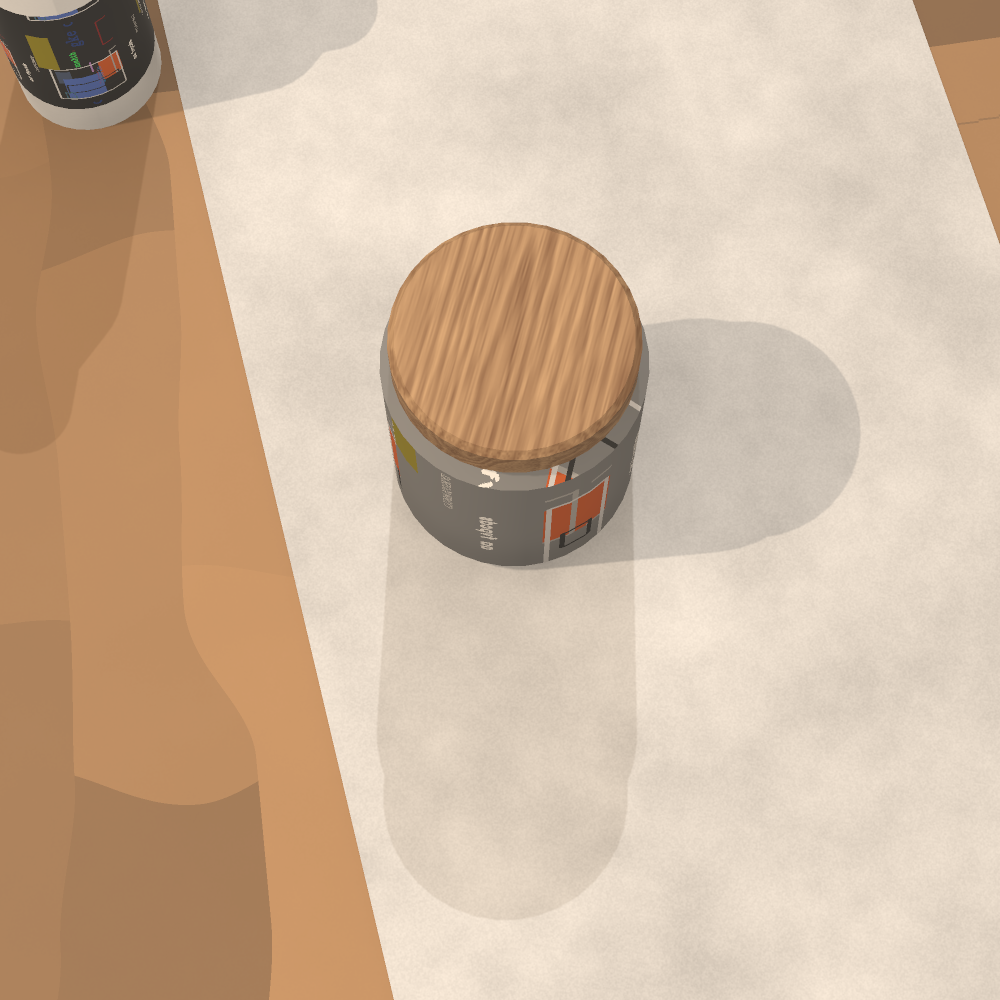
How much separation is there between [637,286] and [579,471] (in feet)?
0.421

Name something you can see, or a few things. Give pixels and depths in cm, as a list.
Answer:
- jar [514,392]: 57.8 cm

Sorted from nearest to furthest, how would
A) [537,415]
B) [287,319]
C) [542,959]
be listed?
[537,415]
[542,959]
[287,319]

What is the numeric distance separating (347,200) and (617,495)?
0.476 feet

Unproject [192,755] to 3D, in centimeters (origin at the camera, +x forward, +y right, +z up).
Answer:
(65.4, -9.6, -7.9)

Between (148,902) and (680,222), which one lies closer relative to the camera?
(148,902)

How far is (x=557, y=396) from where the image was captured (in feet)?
1.893

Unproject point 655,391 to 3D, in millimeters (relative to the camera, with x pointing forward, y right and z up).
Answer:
(689, 51, 36)

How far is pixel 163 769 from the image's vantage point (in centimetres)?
65.3

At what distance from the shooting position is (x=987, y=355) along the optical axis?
693 mm

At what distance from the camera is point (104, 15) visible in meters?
0.660

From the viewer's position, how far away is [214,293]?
700 millimetres

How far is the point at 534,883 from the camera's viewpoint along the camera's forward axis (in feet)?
2.105

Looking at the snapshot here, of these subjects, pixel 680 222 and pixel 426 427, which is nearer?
pixel 426 427

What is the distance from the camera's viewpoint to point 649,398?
68.8cm

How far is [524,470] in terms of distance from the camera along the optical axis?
1.911 feet

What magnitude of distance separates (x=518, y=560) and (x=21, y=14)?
0.747 feet

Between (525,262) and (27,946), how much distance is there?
256 millimetres
